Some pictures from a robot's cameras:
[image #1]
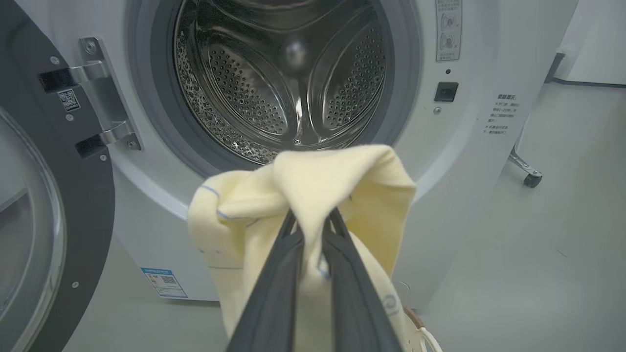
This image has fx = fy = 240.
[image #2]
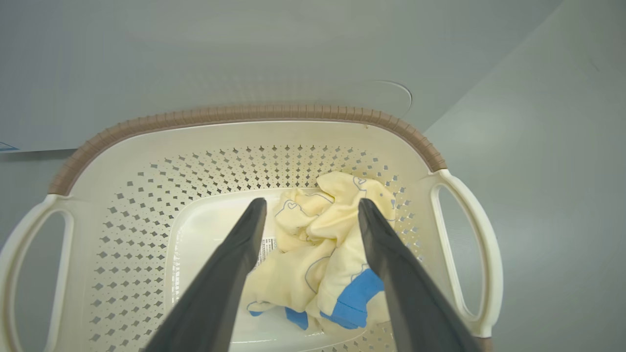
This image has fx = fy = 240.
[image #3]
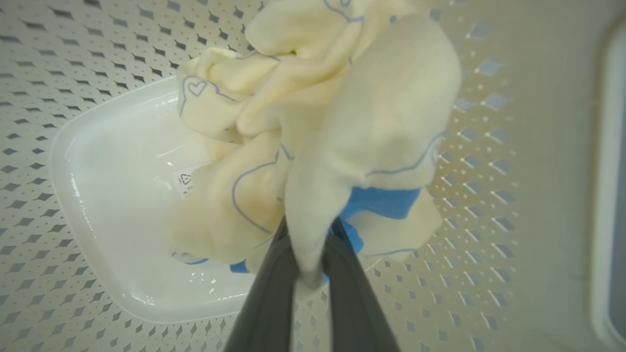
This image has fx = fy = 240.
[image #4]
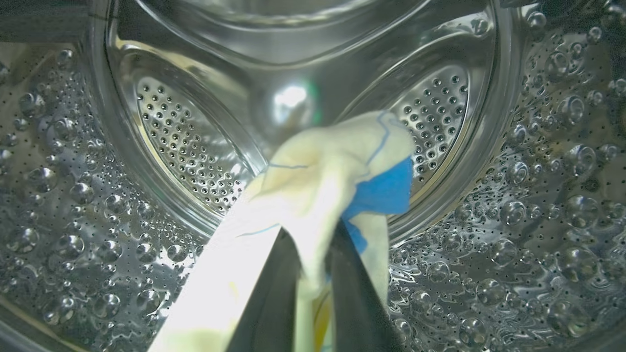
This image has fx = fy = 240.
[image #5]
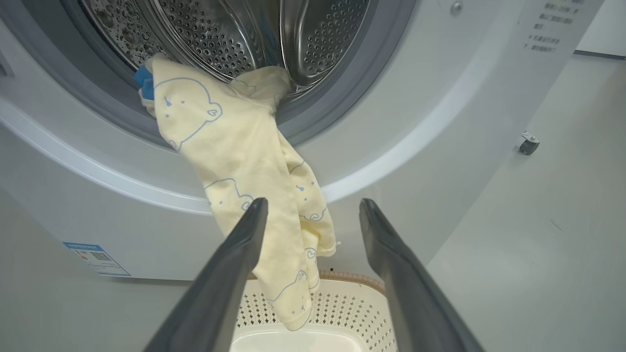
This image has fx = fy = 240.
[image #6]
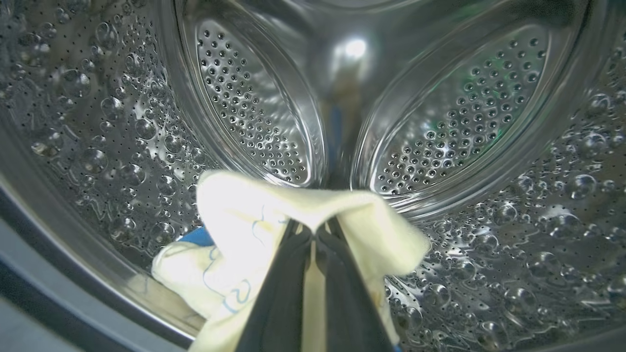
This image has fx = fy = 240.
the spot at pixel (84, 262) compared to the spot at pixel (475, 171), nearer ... The spot at pixel (84, 262)
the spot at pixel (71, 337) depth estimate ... 114 mm
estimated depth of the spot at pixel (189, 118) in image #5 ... 214 mm
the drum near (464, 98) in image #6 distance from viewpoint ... 307 mm
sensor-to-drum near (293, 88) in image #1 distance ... 614 mm
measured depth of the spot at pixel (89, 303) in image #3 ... 178 mm
